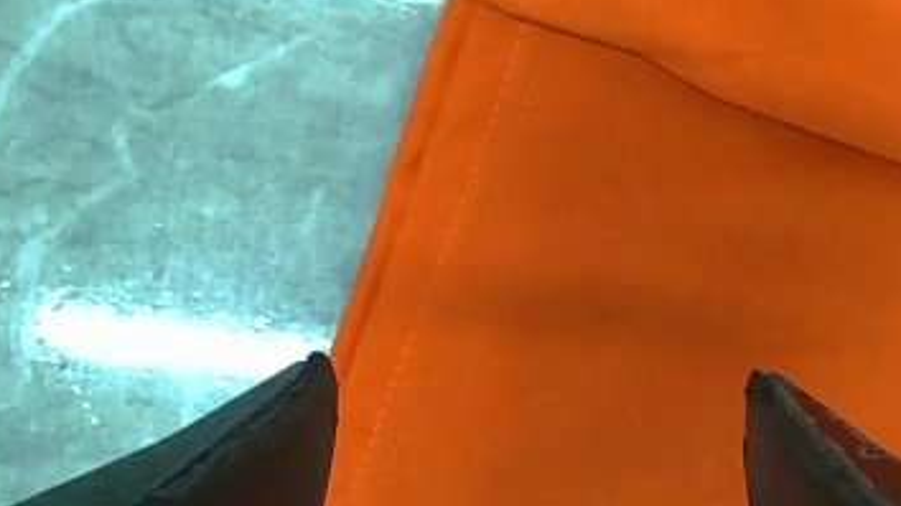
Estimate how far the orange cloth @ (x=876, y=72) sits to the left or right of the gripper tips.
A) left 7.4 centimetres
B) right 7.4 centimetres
B
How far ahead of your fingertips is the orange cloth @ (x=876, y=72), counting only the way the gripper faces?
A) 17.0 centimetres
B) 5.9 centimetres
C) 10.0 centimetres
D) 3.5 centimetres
C
